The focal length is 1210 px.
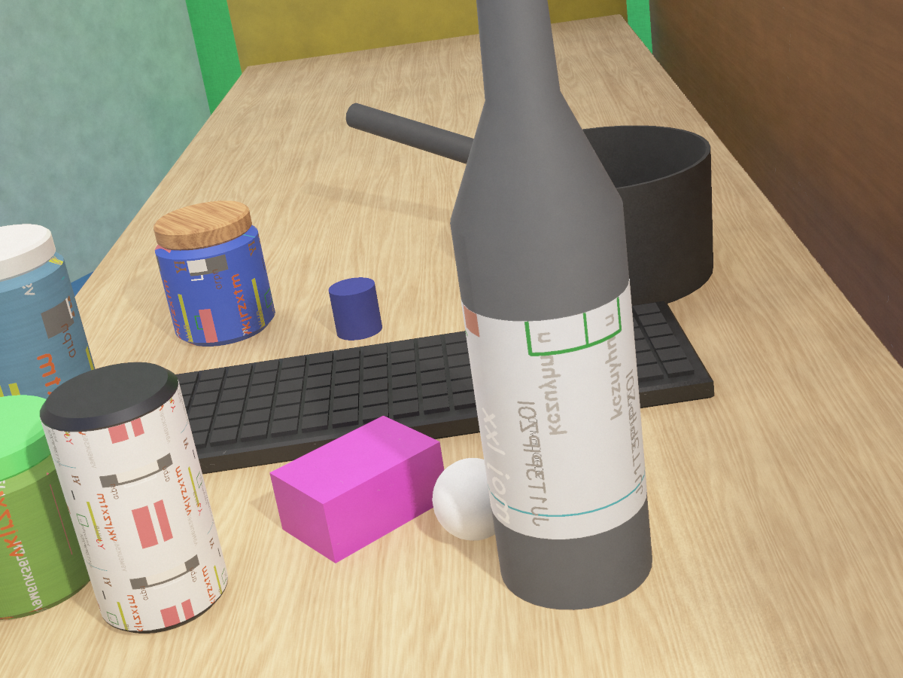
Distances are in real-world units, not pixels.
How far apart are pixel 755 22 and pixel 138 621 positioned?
0.920m

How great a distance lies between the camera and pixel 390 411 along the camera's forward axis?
0.754 metres

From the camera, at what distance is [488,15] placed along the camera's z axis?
0.486 metres

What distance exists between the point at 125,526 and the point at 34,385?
21.2cm

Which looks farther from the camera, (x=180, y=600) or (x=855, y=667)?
(x=180, y=600)

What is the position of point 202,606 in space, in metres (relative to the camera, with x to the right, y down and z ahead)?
(-0.124, 0.133, 0.603)

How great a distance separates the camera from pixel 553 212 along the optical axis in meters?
0.496

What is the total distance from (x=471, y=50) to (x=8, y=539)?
1.386 m

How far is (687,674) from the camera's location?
1.707 feet

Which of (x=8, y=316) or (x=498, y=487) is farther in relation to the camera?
(x=8, y=316)

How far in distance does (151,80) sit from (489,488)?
3898 mm

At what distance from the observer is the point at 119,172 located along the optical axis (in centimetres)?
412.3

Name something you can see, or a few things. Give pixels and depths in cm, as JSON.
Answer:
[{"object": "jar", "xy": [214, 273], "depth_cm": 89.6}, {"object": "can", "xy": [136, 495], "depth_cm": 56.6}]

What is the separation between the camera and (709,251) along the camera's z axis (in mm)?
906

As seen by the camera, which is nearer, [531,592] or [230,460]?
[531,592]

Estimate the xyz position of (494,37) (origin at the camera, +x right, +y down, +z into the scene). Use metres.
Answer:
(0.017, -0.122, 0.488)

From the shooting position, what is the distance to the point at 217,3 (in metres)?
4.225

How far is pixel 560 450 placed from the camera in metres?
0.536
